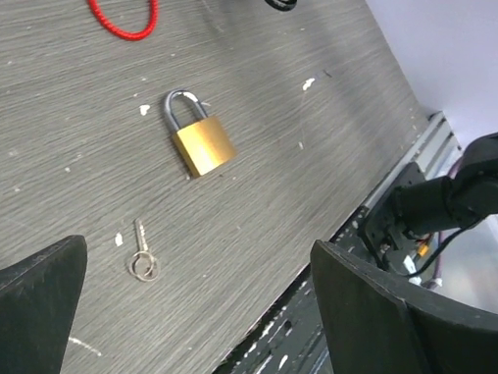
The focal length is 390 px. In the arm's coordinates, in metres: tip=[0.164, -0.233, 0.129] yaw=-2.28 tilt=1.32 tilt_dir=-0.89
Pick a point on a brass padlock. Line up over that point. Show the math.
Brass padlock: at (204, 145)
Where the gripper would land: (89, 285)
Gap right in the picture: about 0.072 m
Gap up in the picture: about 0.114 m
Picture right, in the arm's axes = (cos(yaw), sin(yaw)) = (cos(-2.28), sin(-2.28)) = (-0.651, -0.759)
Picture up, in the arm's axes = (-sin(yaw), cos(yaw)) = (0.759, -0.651)
Move = gap right * picture right + gap up * picture up = 0.072 * (-0.651, -0.759) + 0.114 * (0.759, -0.651) = (0.040, -0.129) m
Target = tip + move = (0.164, -0.233) + (0.040, -0.129) = (0.204, -0.362) m
Length of the move = sqrt(0.040^2 + (-0.129)^2) = 0.135 m
Already lined up (within 0.02 m)? 0.135 >= 0.02, so no
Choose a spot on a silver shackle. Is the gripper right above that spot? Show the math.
Silver shackle: at (179, 92)
Where the gripper would land: (89, 285)
Gap right in the picture: about 0.055 m
Gap up in the picture: about 0.165 m
Picture right, in the arm's axes = (cos(yaw), sin(yaw)) = (cos(-2.28), sin(-2.28)) = (-0.651, -0.759)
Picture up, in the arm's axes = (-sin(yaw), cos(yaw)) = (0.759, -0.651)
Move = gap right * picture right + gap up * picture up = 0.055 * (-0.651, -0.759) + 0.165 * (0.759, -0.651) = (0.089, -0.149) m
Target = tip + move = (0.164, -0.233) + (0.089, -0.149) = (0.253, -0.382) m
Length of the move = sqrt(0.089^2 + (-0.149)^2) = 0.174 m
Lined up (within 0.02 m)? 0.174 >= 0.02, so no
